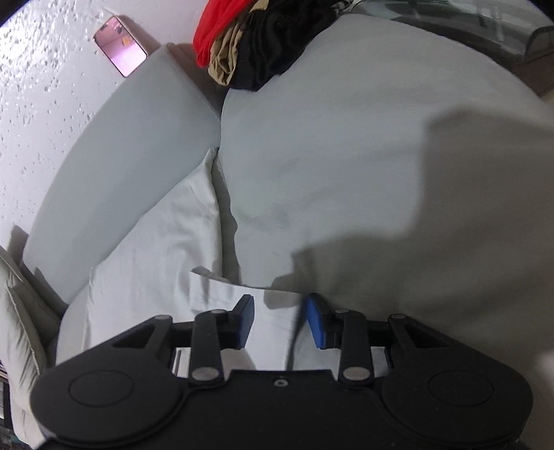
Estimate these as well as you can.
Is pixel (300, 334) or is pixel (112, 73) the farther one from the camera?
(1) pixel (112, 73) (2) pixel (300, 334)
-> (1)
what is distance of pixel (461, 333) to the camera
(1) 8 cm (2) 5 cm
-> (1)
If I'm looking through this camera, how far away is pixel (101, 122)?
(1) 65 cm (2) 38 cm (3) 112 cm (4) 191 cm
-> (2)
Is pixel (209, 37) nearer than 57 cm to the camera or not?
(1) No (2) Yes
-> (2)
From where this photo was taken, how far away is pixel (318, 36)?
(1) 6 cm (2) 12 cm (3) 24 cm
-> (3)
